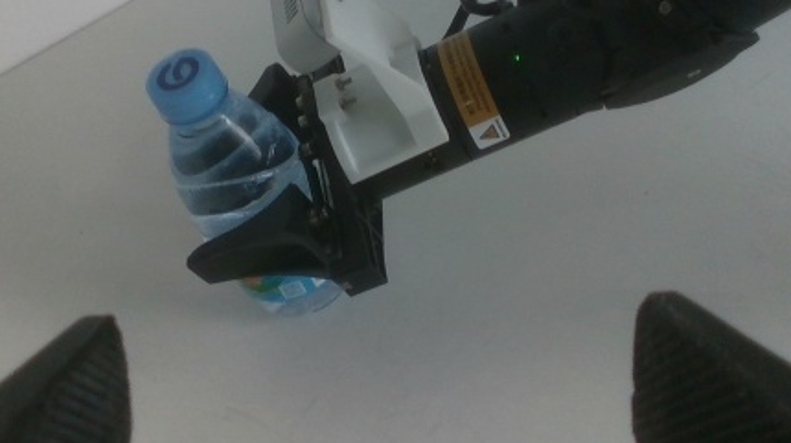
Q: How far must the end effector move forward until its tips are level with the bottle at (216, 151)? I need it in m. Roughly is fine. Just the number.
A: 0.23
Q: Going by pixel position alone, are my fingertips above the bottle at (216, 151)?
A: no
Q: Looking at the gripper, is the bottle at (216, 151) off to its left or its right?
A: left
